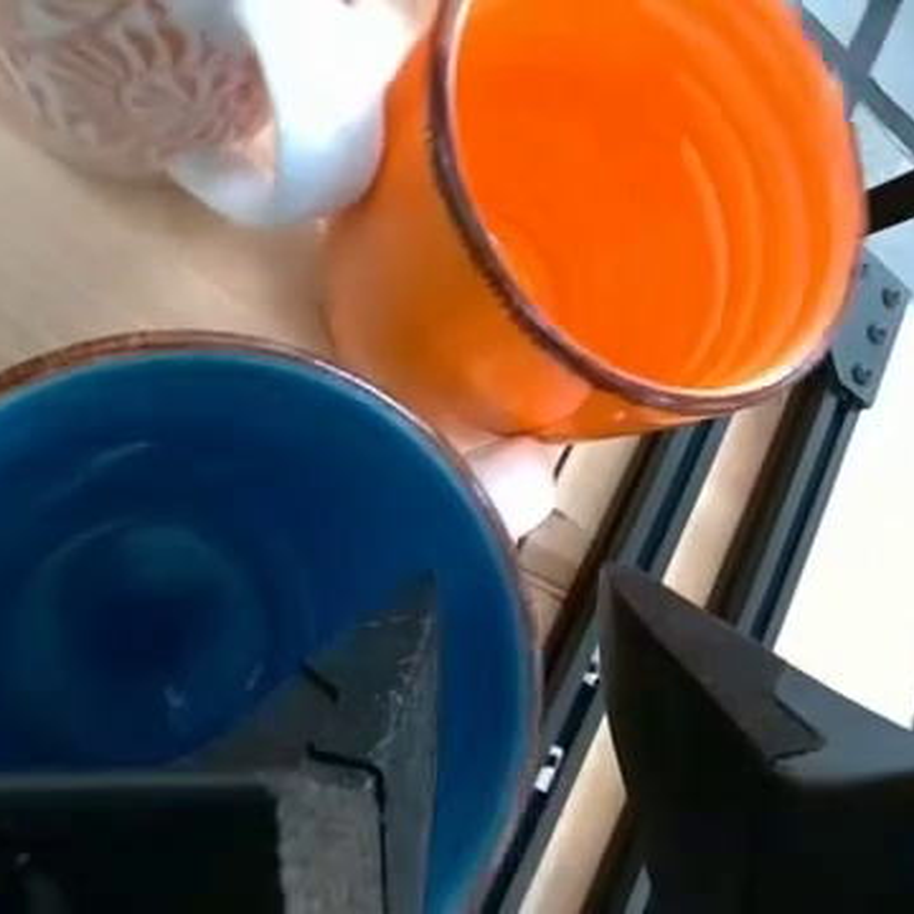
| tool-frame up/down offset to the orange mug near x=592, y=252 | Up 1.2 in |
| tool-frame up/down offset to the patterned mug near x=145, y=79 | Up 2.6 in |
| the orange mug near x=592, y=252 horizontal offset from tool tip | Right 1.0 in |
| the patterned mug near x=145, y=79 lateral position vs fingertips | Left 2.5 in |
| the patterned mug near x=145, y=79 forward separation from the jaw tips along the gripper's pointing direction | 2.2 in |
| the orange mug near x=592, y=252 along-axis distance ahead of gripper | 4.6 in |
